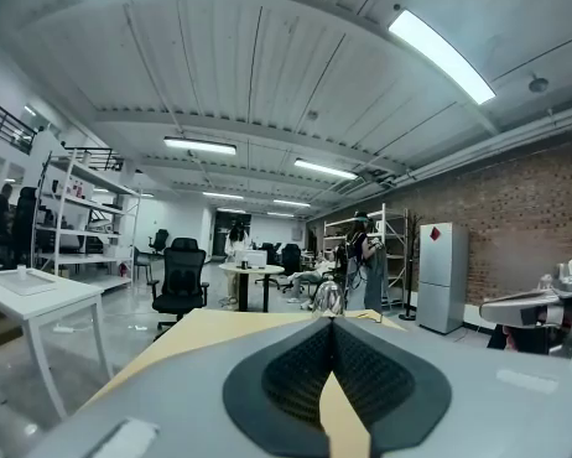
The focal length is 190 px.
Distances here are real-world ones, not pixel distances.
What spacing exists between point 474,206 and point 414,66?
2.14 meters

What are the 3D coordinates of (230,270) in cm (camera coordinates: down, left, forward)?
(55.3, 75.2, 252.3)

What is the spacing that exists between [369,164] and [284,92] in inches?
74.60

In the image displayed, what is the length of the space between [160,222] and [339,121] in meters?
5.53

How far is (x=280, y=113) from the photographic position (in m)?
2.37

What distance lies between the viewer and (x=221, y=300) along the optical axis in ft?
10.89

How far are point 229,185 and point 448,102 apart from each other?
5.39 meters

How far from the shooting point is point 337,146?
9.443 ft

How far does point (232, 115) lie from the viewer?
2511 mm

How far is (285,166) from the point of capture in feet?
13.72

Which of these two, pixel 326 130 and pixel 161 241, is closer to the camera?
pixel 326 130

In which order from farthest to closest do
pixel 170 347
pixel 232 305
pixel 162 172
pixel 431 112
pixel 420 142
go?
pixel 162 172 → pixel 232 305 → pixel 420 142 → pixel 431 112 → pixel 170 347

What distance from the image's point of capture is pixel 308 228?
18.775ft

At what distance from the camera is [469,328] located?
1.64m

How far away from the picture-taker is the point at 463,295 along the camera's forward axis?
178.1 cm

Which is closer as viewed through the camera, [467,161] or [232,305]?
[467,161]

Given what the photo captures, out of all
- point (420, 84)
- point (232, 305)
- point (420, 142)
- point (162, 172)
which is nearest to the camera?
point (420, 84)

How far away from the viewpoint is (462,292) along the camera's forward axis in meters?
1.77

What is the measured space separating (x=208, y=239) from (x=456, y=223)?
19.977 feet

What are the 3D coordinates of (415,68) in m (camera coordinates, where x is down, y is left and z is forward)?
(-1.529, -1.102, 1.139)

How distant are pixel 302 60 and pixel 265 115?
3.510 feet

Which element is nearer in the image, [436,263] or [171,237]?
[436,263]

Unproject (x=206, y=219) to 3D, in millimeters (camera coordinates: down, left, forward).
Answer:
(-278, 2414, 5640)
